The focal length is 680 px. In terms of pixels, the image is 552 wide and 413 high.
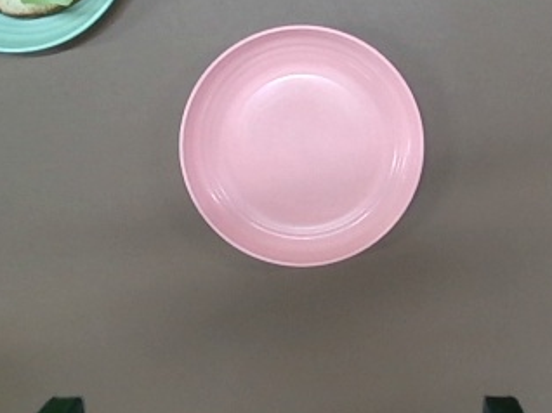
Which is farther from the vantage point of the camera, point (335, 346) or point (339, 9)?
point (335, 346)

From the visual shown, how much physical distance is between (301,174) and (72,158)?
0.194 m

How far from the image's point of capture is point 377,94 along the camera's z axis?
0.543m

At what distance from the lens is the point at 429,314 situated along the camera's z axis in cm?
59.3

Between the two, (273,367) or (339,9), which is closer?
(339,9)

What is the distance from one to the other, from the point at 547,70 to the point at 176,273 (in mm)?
360

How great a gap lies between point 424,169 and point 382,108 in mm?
65

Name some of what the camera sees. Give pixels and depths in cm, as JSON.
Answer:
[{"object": "pink plate", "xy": [302, 143], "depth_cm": 56.2}]

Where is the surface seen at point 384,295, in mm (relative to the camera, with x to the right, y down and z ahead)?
(96, 78, 592)

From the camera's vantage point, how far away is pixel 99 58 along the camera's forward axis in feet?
1.835

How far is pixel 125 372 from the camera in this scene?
621 mm

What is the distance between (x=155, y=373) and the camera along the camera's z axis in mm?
620

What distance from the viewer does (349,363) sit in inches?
23.92

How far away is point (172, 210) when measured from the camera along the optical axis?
0.586 metres

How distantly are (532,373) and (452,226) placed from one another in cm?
15.7

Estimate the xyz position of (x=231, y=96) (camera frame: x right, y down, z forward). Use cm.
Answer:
(-3.6, -9.1, 55.3)

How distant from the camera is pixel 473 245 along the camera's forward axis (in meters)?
0.577

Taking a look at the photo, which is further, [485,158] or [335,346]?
[335,346]
